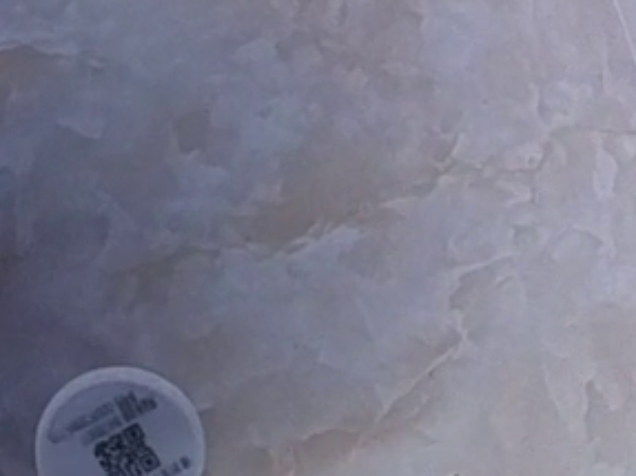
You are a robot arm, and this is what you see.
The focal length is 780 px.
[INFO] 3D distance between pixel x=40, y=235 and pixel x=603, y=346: 13.8 cm
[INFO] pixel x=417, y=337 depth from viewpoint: 17.9 cm
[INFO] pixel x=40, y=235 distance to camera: 16.4 cm
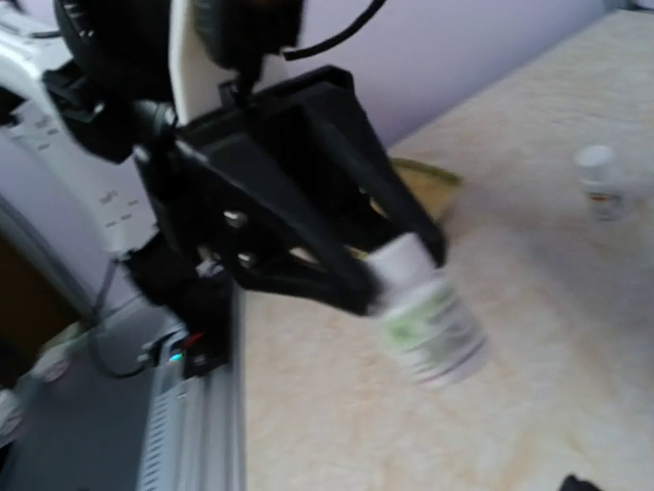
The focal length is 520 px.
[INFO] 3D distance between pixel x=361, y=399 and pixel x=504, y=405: 12.6 cm
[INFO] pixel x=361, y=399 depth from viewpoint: 42.6 cm
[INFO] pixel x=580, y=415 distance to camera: 30.6 cm
